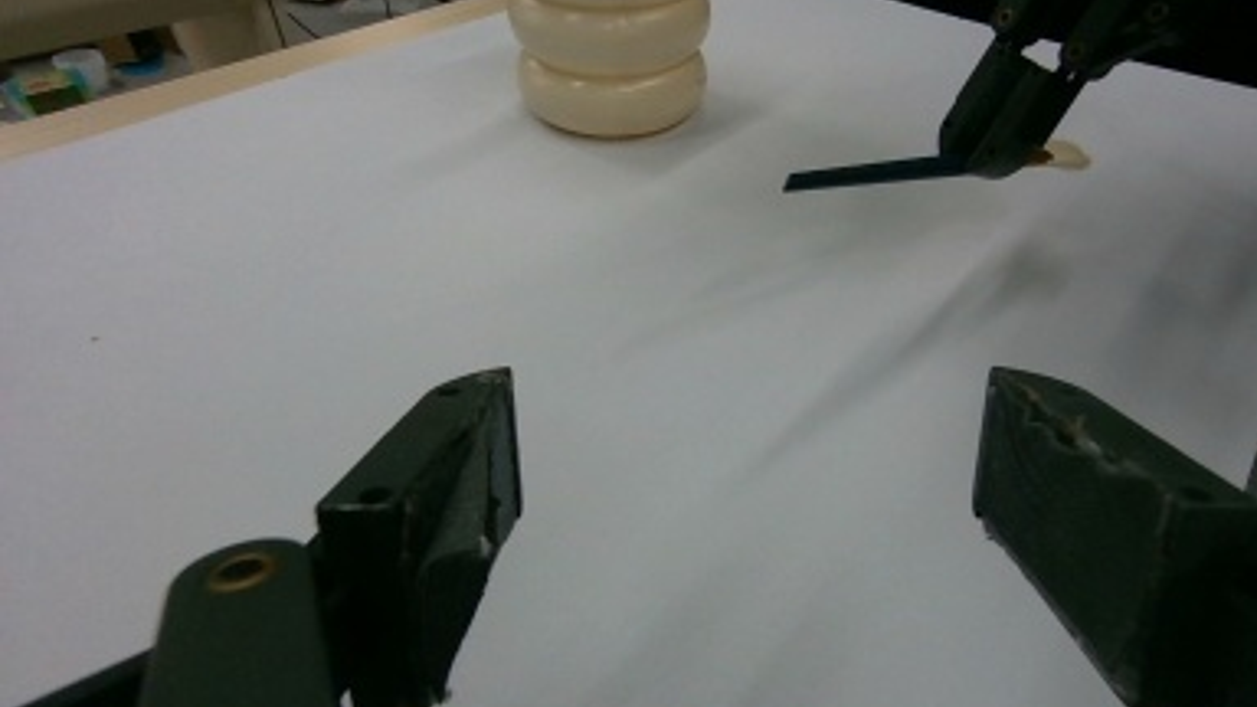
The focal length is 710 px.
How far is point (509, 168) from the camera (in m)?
0.352
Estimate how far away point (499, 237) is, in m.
0.310
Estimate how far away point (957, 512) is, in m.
0.219
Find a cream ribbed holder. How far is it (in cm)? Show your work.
Pixel: (610, 27)
Endpoints: (522, 54), (698, 54)
Apparent size = 698 - 522 = 176 px
Actual size ≈ 8.9 cm
Depth = focal length * actual size / apparent size = 710 * 8.9 / 176 = 35.9 cm
